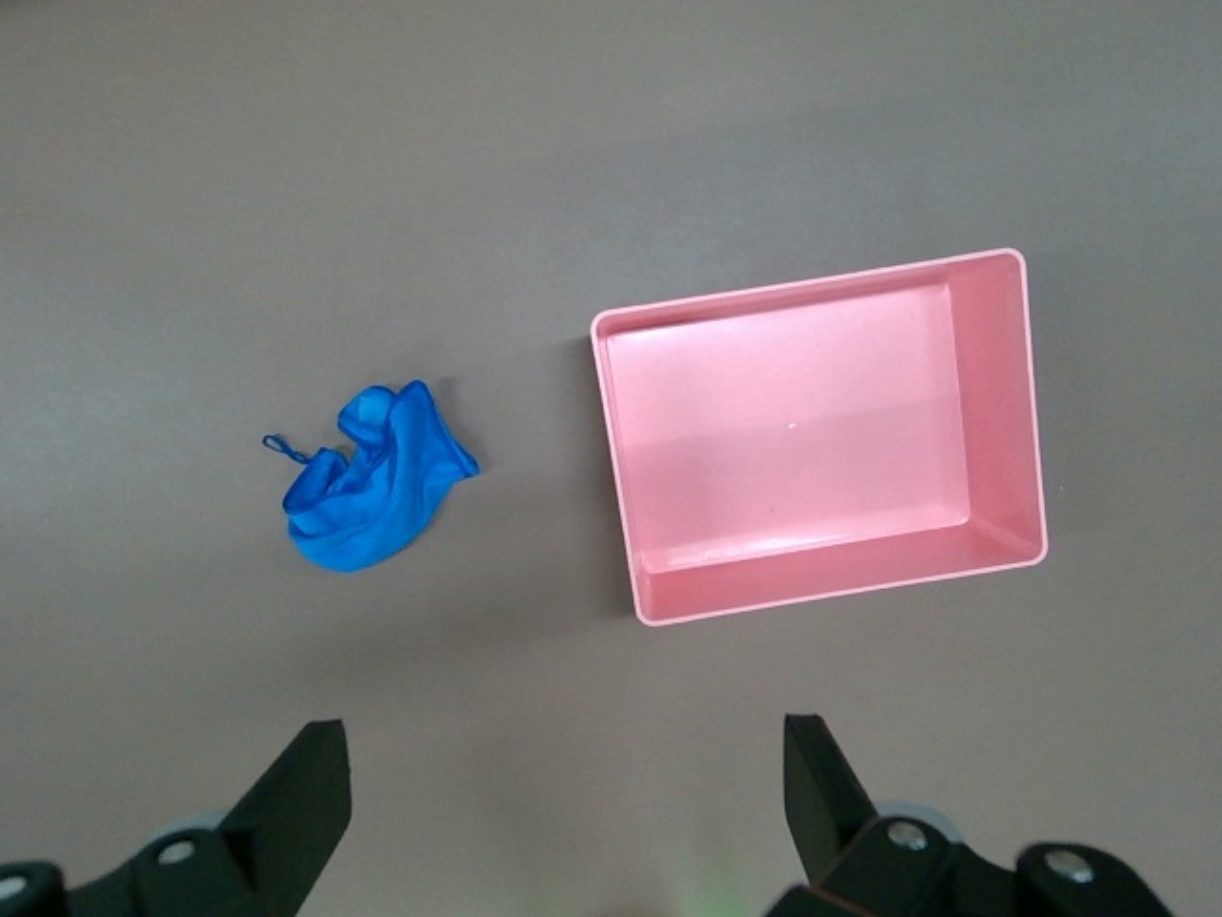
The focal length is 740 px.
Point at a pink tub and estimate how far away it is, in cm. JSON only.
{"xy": [825, 438], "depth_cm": 65.1}
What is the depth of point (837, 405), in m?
0.647
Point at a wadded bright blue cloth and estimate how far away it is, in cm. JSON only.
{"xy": [354, 511], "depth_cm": 63.5}
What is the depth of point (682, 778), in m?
0.703
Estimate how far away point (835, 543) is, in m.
0.664
